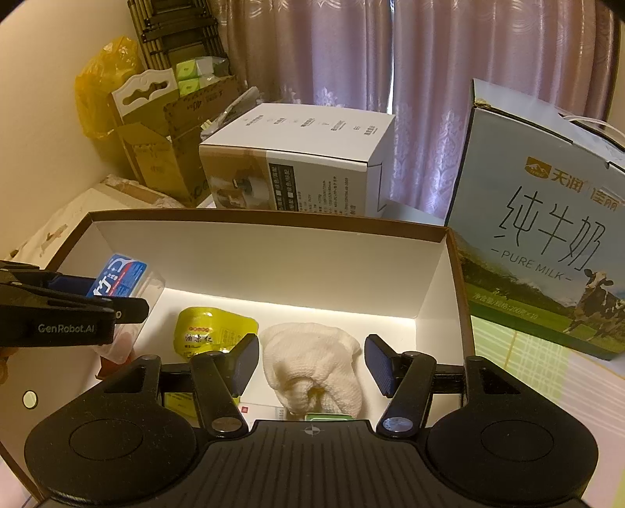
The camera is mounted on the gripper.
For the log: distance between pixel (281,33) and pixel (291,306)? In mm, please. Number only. 1369
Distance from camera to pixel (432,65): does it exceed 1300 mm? nope
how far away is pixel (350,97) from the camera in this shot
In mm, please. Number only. 1139
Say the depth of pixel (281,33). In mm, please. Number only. 1027
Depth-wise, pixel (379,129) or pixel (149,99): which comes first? pixel (379,129)
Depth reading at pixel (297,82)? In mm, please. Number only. 1206
